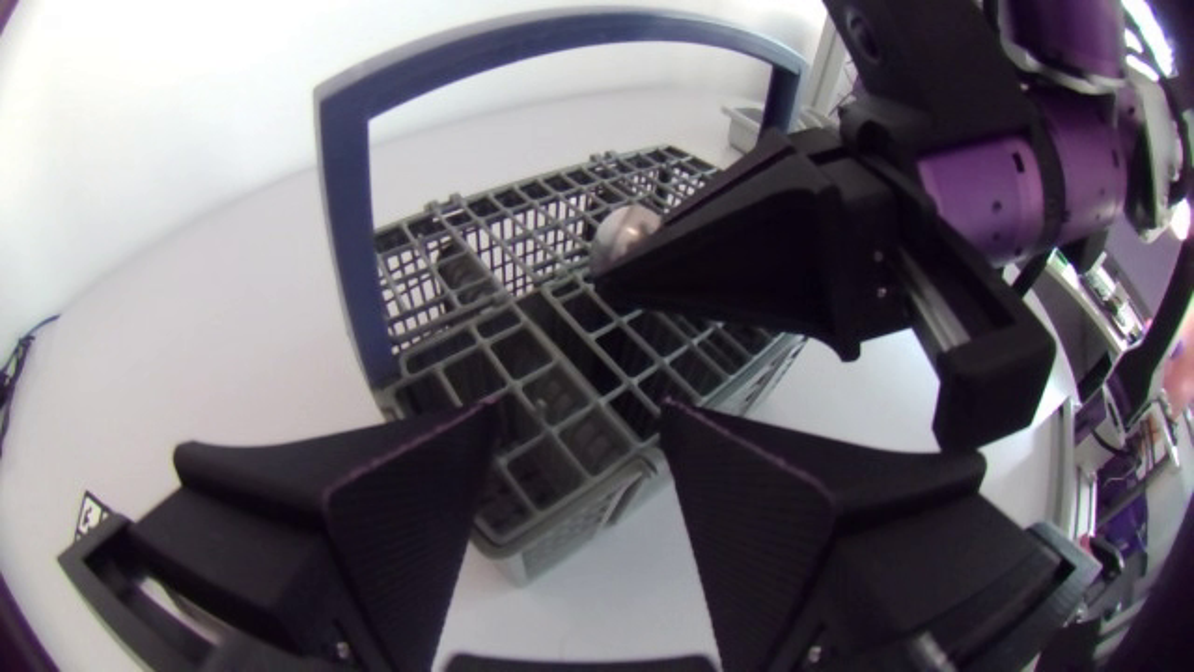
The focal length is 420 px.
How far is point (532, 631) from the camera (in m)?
0.160
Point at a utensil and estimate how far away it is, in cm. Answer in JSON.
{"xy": [622, 228], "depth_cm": 14.4}
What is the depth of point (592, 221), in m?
0.194
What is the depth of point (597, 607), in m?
0.172
